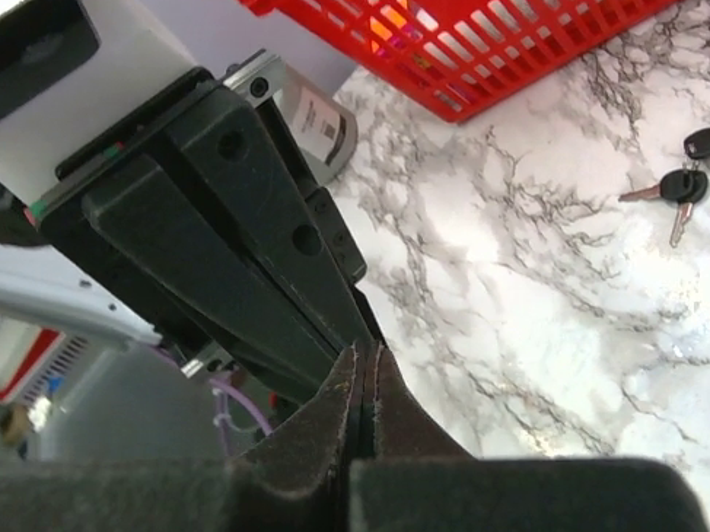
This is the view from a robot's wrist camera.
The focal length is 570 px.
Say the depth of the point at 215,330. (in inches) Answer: The point at 215,330 sits about 7 inches away.
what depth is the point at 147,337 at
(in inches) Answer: Close to 19 inches.
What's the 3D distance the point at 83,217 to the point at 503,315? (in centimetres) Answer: It comes to 35 centimetres.
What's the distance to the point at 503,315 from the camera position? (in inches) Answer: Its depth is about 17 inches.
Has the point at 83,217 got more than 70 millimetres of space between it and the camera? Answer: Yes
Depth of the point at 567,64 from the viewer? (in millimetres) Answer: 492 millimetres, roughly.
